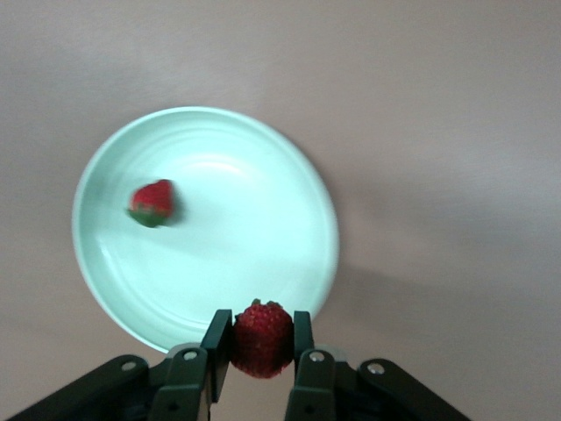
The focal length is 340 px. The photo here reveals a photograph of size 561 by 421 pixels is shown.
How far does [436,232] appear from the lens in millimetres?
263

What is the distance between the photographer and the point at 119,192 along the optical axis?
265mm

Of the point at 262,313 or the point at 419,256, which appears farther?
the point at 419,256

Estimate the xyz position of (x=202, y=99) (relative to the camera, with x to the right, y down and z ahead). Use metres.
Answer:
(-0.060, -0.086, 0.255)

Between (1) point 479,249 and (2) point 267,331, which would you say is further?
(1) point 479,249

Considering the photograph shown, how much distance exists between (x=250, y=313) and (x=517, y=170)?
0.739ft

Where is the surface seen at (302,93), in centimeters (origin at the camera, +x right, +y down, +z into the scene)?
(1.4, -8.8, 24.8)

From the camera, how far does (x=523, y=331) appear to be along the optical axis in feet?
0.900

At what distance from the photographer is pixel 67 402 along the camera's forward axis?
9.2 centimetres

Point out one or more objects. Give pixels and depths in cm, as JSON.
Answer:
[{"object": "mint-green plate", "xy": [264, 254], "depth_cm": 27.1}, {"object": "strawberry", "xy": [261, 338], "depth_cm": 13.9}]

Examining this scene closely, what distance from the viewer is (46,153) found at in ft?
0.900

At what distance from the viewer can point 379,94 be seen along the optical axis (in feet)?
0.801

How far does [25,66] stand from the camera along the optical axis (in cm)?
26.0

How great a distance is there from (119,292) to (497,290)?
12.03 inches

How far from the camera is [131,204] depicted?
242 mm

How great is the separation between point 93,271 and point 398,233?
0.796 ft

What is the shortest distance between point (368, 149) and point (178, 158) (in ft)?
0.473

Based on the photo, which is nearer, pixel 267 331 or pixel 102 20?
pixel 267 331
